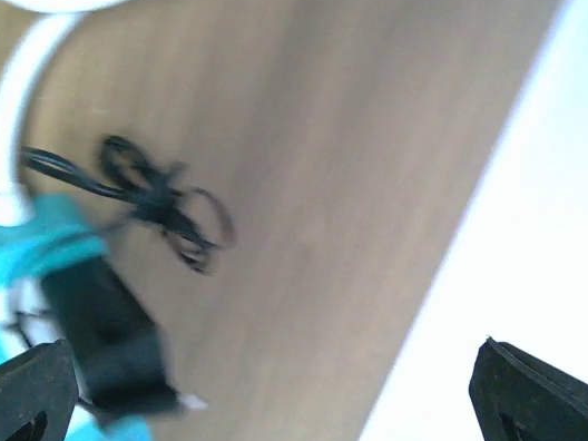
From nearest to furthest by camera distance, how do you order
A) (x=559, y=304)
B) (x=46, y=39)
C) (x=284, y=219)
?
(x=46, y=39), (x=284, y=219), (x=559, y=304)

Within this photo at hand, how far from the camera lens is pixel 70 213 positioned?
0.162 meters

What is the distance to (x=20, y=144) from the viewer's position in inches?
6.10

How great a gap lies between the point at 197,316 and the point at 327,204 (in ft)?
0.362

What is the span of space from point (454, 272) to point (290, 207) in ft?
0.973

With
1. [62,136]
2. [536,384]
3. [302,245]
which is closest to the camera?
[536,384]

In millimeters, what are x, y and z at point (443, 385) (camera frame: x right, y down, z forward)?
(167, 185, 496)

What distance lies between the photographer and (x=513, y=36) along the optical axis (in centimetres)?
36.0

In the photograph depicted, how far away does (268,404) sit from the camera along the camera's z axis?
1.161 ft

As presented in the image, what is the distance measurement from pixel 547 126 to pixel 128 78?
40.8cm

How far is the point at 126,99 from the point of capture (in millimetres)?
174

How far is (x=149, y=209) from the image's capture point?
0.561ft

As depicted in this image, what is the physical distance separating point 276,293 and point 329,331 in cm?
9.1

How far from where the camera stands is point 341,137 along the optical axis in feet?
0.894

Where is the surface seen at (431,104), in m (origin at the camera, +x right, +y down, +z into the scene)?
(0.100, -0.085, 0.323)

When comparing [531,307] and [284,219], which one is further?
[531,307]

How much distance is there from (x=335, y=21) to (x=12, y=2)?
0.152 metres

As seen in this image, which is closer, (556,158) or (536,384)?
(536,384)

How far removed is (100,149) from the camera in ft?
0.577

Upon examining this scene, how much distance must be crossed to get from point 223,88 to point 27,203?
98mm

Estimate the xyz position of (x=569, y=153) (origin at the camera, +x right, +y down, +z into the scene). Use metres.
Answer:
(0.259, -0.063, 0.418)

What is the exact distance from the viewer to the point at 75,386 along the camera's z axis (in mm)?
94

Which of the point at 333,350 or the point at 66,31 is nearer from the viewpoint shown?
the point at 66,31
